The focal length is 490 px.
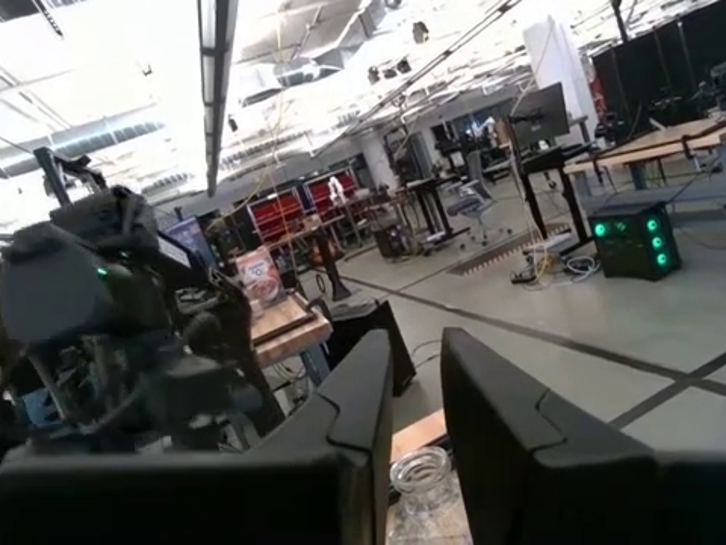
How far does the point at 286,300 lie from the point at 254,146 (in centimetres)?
300.0

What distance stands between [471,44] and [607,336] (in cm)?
340.5

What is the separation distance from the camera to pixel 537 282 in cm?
381.4

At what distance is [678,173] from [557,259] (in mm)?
1007

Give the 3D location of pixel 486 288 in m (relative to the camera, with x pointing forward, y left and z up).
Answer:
(4.085, -1.028, -0.132)

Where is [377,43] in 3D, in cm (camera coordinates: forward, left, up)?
(488.8, -14.5, 230.3)

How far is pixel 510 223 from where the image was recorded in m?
5.02

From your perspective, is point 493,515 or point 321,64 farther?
point 321,64

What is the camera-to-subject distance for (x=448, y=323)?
3.60 metres

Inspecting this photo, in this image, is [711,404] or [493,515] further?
[711,404]

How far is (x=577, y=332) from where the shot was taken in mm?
2823

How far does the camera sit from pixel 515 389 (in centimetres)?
7.4

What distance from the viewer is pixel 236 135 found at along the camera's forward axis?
4999 mm

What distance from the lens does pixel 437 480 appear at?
1.169 ft

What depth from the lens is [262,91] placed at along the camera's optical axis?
4.95m

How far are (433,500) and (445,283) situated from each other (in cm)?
433.5

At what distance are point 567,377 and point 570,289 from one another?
3.729 feet

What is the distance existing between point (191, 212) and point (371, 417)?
17.326ft

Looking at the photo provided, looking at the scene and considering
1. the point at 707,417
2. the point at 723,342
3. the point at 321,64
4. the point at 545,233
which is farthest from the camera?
the point at 321,64

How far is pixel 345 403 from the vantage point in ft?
0.23

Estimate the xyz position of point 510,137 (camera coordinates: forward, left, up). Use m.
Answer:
(3.617, -1.094, 1.005)

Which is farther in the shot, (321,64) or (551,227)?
(321,64)

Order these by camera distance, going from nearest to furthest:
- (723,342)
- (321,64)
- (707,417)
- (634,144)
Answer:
(707,417) < (723,342) < (634,144) < (321,64)
